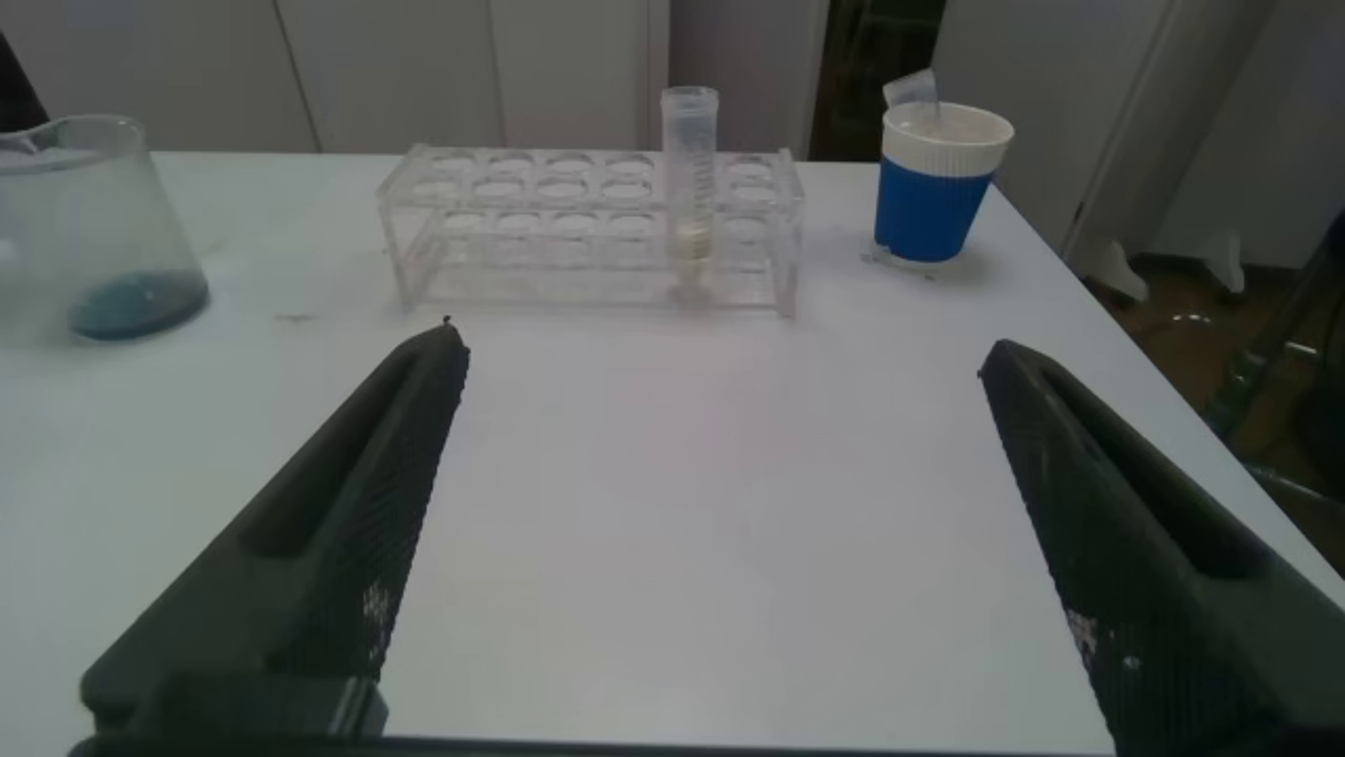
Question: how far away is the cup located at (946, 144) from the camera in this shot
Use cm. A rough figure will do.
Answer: Close to 40 centimeters.

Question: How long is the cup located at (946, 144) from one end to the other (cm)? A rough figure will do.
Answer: Roughly 10 centimeters at its longest.

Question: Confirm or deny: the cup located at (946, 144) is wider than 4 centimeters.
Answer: yes

